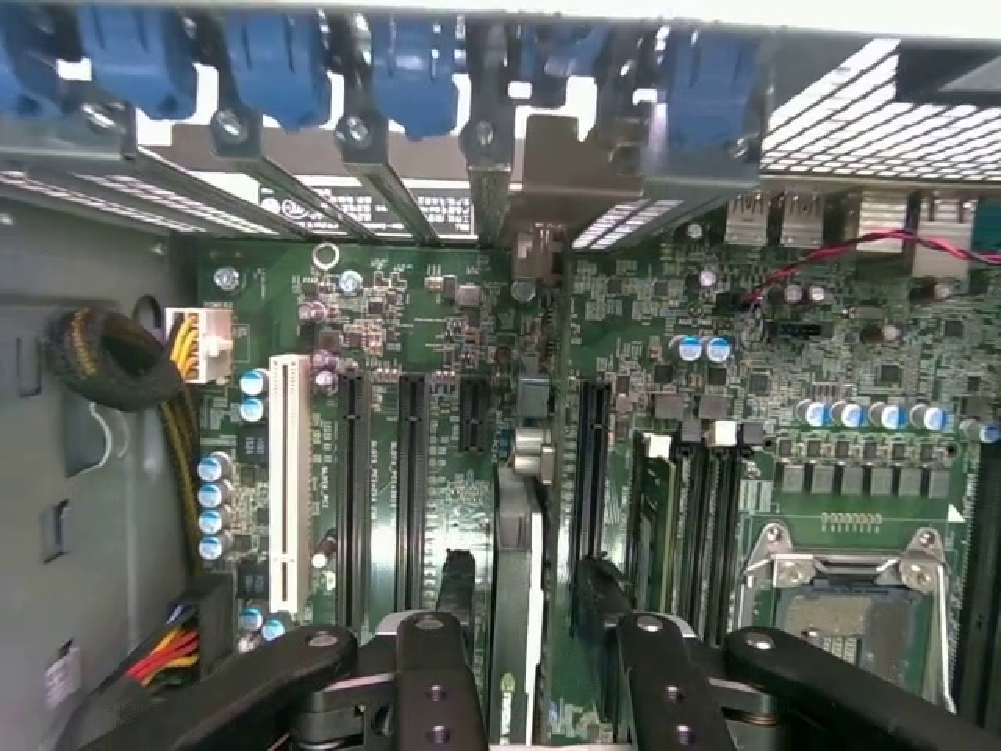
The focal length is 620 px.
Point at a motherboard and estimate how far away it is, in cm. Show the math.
Pixel: (762, 449)
Opposite edges: (209, 500), (977, 468)
Apparent size = √((977 − 209)² + (500 − 468)²) = 769 px
Physical size ≈ 26.8 cm
Distance = focal length × physical size ÷ apparent size = 620 × 26.8 ÷ 769 = 21.6 cm
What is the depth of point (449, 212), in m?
0.152
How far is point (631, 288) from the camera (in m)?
0.209
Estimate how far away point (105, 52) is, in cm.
8.4
